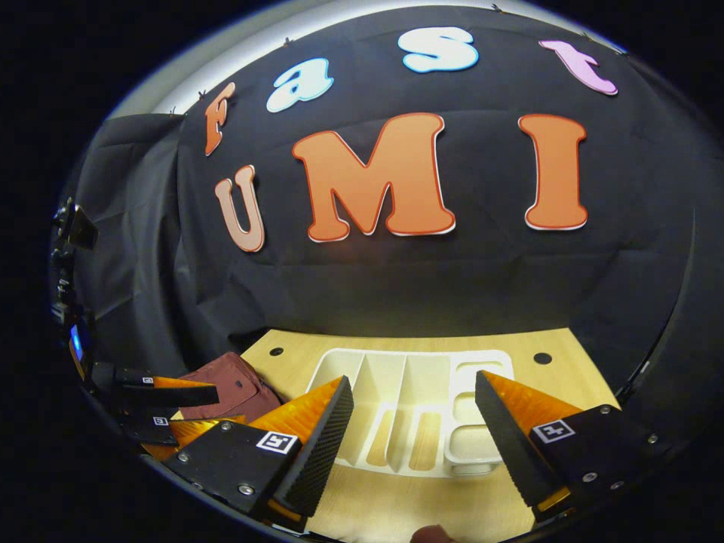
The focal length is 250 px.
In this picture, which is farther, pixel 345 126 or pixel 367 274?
pixel 367 274

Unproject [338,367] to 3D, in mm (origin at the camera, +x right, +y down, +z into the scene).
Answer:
(-52, 218, 458)

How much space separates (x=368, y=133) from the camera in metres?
0.436

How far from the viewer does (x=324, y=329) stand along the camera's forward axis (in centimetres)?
80.2

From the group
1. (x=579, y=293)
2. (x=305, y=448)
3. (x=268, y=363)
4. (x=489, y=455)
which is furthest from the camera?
(x=268, y=363)

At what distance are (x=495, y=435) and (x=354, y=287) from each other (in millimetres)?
580

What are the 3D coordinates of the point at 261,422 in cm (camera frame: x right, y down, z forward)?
(-5.2, 7.9, 8.7)

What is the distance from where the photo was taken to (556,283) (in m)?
0.450

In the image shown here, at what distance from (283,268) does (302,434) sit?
2.181ft

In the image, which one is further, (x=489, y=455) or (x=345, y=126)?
(x=345, y=126)

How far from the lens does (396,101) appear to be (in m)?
0.390

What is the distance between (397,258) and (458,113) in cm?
38.9

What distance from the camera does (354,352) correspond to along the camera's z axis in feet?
1.421

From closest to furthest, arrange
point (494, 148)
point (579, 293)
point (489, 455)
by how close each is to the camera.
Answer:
point (489, 455)
point (494, 148)
point (579, 293)

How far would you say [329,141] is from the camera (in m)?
0.475

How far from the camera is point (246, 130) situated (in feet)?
1.845

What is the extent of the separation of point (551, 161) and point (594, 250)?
26.0cm

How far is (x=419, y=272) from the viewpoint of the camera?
0.559 metres

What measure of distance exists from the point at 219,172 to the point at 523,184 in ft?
2.828

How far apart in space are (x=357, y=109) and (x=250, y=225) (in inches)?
18.75

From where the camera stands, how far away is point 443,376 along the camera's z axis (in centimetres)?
38.3

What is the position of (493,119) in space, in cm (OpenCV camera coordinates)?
(23.2, -33.6, 32.8)
